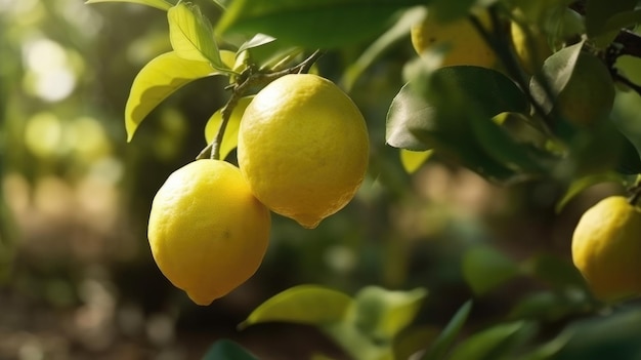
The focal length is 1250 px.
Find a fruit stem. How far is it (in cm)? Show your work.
Location: (243, 88)
Edge pixels: (196, 157), (321, 50)
Apparent size = √((321 - 196)² + (157 - 50)²) = 165 px
True size ≈ 8.3 cm
Distance from the camera = focal length × true size / apparent size = 1250 × 8.3 / 165 = 62.9 cm
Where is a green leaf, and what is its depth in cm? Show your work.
Location: (302, 307)
Edge pixels: (239, 325), (351, 301)
Apparent size = √((351 - 239)² + (325 - 301)²) = 115 px
True size ≈ 7.3 cm
Distance from the camera = focal length × true size / apparent size = 1250 × 7.3 / 115 = 79.3 cm
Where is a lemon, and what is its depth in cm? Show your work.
Location: (303, 148)
Edge pixels: (293, 74), (315, 226)
Apparent size = √((315 - 293)² + (226 - 74)²) = 154 px
True size ≈ 7.1 cm
Distance from the camera = focal length × true size / apparent size = 1250 × 7.1 / 154 = 57.6 cm
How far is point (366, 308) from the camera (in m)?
0.873
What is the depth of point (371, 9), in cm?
48.3
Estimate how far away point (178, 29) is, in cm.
60.9
